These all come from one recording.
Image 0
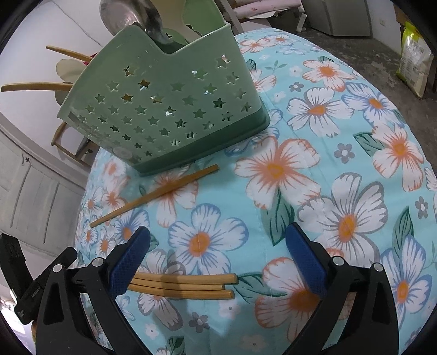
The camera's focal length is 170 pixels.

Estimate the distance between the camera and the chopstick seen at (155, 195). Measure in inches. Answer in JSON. {"estimate_in": 7}
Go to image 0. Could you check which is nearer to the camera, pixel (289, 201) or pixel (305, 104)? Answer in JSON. {"estimate": "pixel (289, 201)"}
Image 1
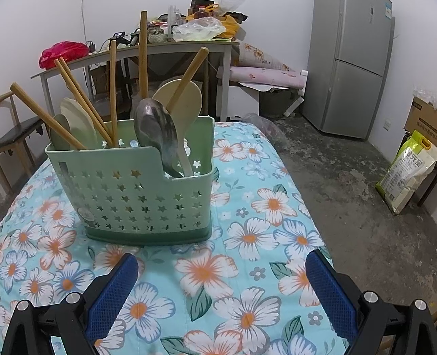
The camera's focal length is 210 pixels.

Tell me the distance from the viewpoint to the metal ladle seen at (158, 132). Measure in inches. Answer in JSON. {"estimate_in": 6}
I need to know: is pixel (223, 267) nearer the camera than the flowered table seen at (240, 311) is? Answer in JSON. {"estimate": false}
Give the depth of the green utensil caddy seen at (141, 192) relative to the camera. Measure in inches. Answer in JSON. {"estimate_in": 8}
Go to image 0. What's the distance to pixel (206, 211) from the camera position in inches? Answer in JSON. {"estimate_in": 5}
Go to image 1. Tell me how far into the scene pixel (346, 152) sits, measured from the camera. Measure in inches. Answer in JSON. {"estimate_in": 62}
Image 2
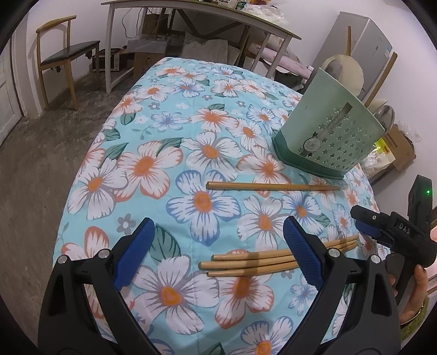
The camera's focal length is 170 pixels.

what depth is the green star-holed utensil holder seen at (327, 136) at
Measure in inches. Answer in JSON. {"estimate_in": 7}
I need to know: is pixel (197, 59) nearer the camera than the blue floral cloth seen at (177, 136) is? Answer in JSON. {"estimate": false}
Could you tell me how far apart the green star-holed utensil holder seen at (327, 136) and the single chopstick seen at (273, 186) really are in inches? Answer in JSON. {"estimate_in": 4}
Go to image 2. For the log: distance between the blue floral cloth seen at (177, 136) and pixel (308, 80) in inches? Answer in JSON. {"estimate_in": 91}
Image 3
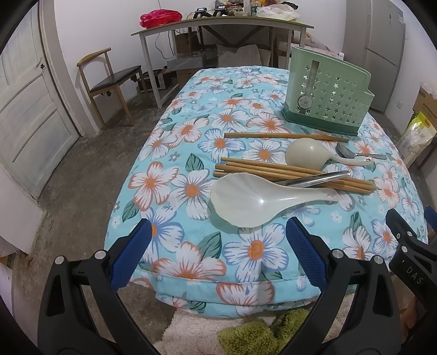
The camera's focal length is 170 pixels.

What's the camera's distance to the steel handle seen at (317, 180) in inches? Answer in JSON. {"estimate_in": 7}
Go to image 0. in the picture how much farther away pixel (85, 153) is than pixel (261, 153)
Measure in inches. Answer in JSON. {"estimate_in": 37}
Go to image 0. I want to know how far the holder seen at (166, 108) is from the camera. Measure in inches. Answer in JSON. {"estimate_in": 5}
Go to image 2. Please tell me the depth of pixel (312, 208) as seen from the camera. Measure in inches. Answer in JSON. {"estimate_in": 8}
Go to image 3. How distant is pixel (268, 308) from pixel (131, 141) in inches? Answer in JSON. {"estimate_in": 49}
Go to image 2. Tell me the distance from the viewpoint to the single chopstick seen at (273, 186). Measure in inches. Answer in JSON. {"estimate_in": 7}
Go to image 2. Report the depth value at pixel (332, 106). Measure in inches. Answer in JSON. {"estimate_in": 6}
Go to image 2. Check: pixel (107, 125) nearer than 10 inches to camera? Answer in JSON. {"estimate": true}
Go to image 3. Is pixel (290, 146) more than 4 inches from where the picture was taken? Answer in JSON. {"estimate": true}
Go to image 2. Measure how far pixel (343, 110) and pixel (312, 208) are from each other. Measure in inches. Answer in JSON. {"estimate_in": 5}
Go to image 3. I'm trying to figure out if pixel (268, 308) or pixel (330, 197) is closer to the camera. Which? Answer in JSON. {"estimate": "pixel (268, 308)"}
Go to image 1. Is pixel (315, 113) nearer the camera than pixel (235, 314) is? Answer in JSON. {"estimate": false}
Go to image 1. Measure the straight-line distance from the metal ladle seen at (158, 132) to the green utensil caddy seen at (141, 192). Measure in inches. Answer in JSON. {"estimate_in": 3}
